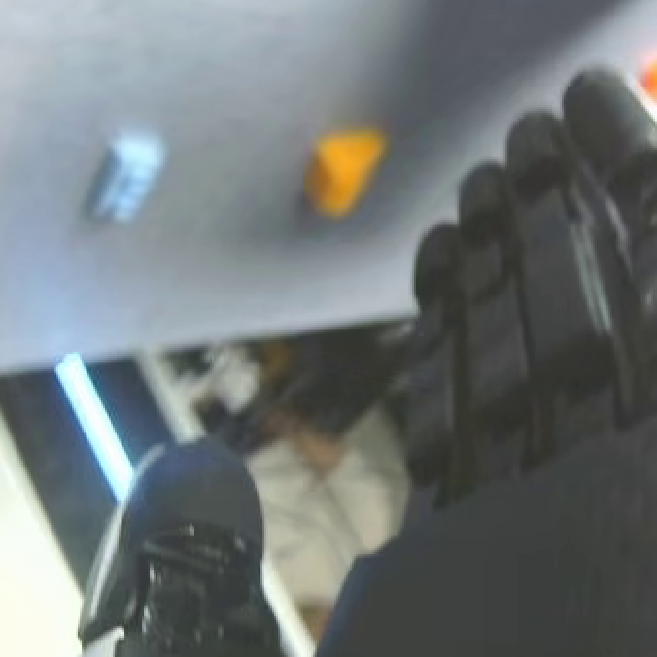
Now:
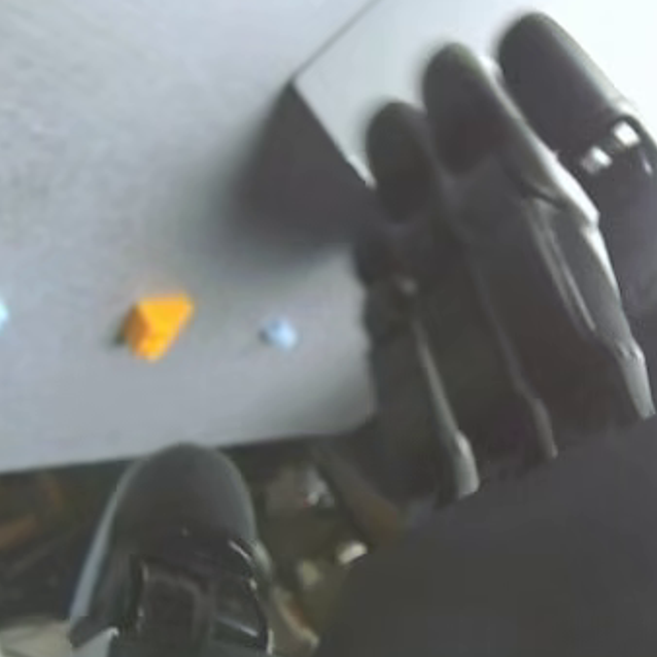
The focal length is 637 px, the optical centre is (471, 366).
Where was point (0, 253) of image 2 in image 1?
[135, 72]
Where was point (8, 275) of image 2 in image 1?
[152, 105]
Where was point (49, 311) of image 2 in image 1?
[212, 156]
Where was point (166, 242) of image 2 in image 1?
[341, 50]
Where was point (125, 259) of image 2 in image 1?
[293, 79]
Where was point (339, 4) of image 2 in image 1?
out of view
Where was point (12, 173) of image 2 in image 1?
out of view
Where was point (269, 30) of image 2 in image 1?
out of view
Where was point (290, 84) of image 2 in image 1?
out of view
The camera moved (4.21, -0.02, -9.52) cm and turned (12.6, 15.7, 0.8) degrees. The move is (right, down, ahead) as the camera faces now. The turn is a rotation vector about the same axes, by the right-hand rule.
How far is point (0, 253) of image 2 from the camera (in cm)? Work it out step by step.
Same point in image 1: (135, 72)
Lens distortion: small
With the camera's turn undone = (135, 72) rotated by (-12.6, -15.7, -0.8) degrees = (-95, 194)
Parallax in x = -95 - 0 = -95 px
Pixels from centre = -95 - 471 = -566 px
Depth = (focal length * move right - pixels from centre * move ahead) / parallax = (637 * 4.21 - (-566) * (-9.52)) / (-95) = (2681.77 - 5388.32) / (-95) = -2706.55 / (-95) = 28.5 cm
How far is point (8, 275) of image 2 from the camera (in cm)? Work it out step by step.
Same point in image 1: (152, 105)
Lens distortion: small
With the camera's turn undone = (152, 105) rotated by (-12.6, -15.7, -0.8) degrees = (-77, 230)
Parallax in x = -77 - 8 = -85 px
Pixels from centre = -77 - 471 = -548 px
Depth = (focal length * move right - pixels from centre * move ahead) / parallax = (637 * 4.21 - (-548) * (-9.52)) / (-85) = (2681.77 - 5216.96) / (-85) = -2535.19 / (-85) = 29.8 cm
